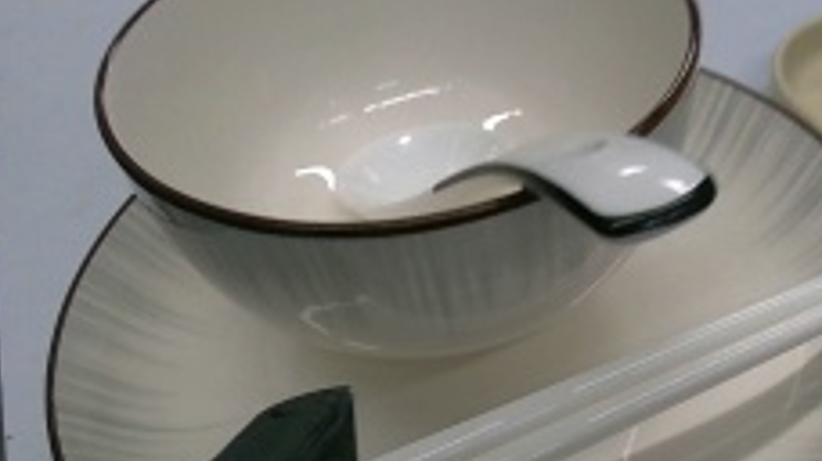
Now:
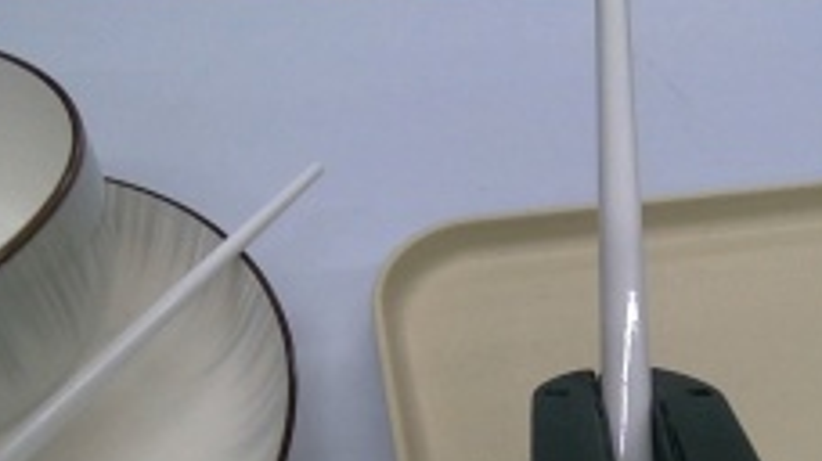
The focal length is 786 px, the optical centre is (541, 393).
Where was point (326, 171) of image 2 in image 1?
hidden
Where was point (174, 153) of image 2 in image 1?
hidden
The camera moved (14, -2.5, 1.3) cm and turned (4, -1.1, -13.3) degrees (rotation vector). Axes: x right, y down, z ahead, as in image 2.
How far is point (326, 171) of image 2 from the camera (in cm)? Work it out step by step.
Match in image 1: hidden, so can't triangulate
Estimated depth ≈ 27.4 cm
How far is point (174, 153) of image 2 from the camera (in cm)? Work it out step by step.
Match in image 1: hidden, so can't triangulate
Estimated depth ≈ 27.4 cm
